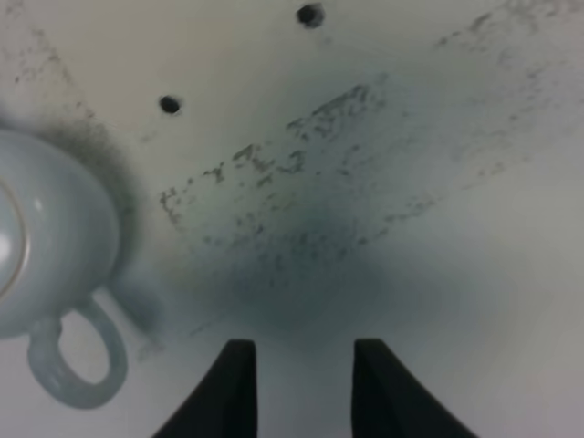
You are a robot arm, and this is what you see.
Give me the range from the camera to the spot at <235, 84>.
A: 23 cm
B: 12 cm
C: 44 cm
D: 84 cm
A
Could you estimate how far the spot at <185, 326> is from the camera?
A: 23 cm
B: 11 cm
A
What depth would a depth sensor at the camera report for the spot at <257, 303>?
A: 12 cm
B: 23 cm
C: 3 cm
D: 6 cm
B
For this image, determine the depth of the spot at <576, 180>.
A: 22 cm
B: 32 cm
A
The spot at <576, 180> from the spot at <185, 326>, distance?
A: 17 cm
B: 4 cm
C: 8 cm
A
